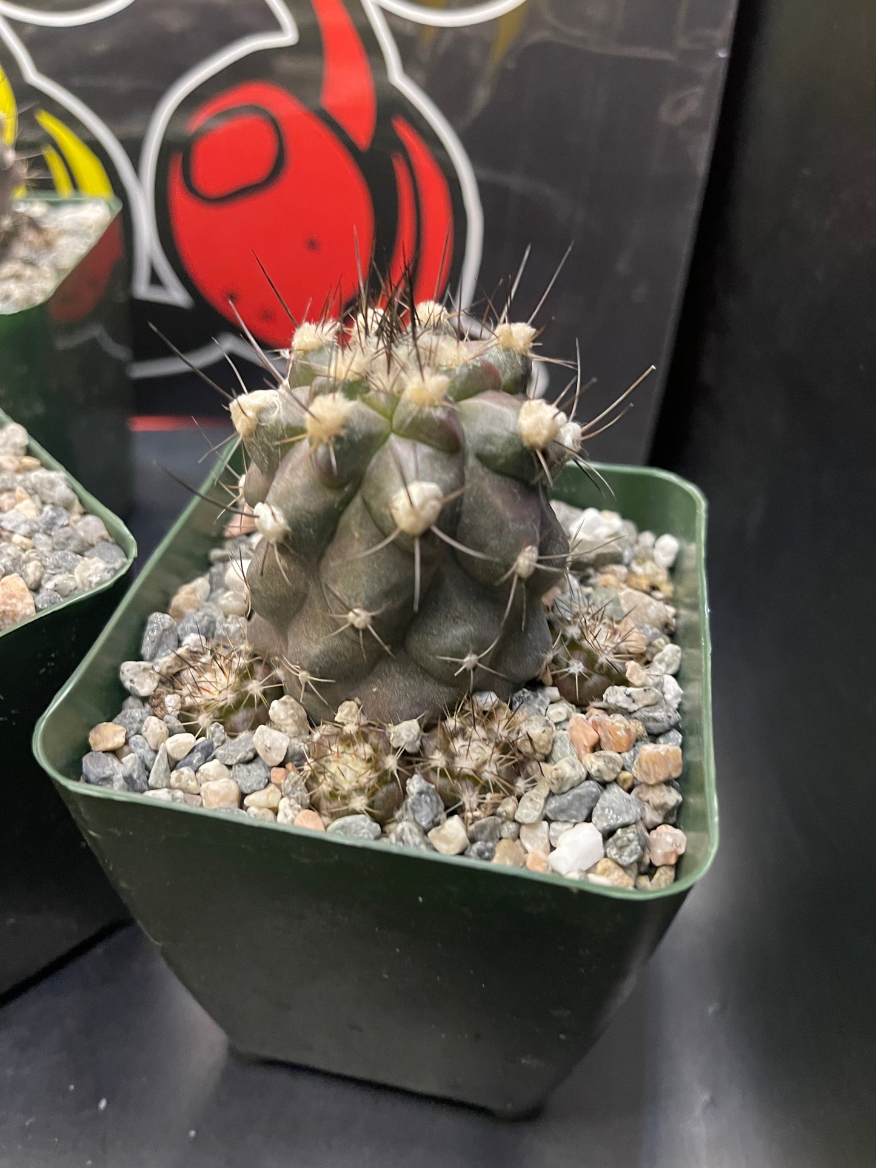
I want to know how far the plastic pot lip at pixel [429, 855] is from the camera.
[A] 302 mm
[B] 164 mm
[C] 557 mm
B
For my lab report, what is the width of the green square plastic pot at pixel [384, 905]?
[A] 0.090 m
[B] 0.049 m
A
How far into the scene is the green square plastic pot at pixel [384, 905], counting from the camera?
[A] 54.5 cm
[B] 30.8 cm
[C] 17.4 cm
C
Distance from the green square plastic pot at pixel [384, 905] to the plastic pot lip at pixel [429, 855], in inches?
0.6 in
